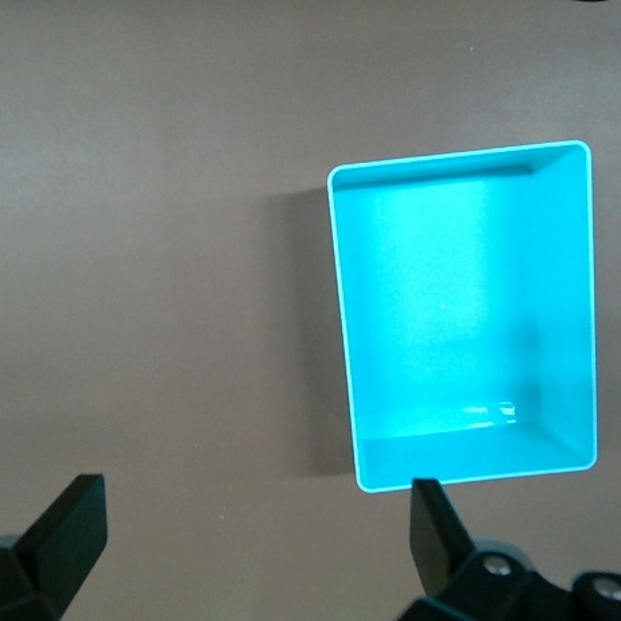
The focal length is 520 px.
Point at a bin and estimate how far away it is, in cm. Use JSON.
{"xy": [565, 298], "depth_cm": 53.8}
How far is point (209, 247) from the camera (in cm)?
58.6
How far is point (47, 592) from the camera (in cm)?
11.6
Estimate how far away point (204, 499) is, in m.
0.628
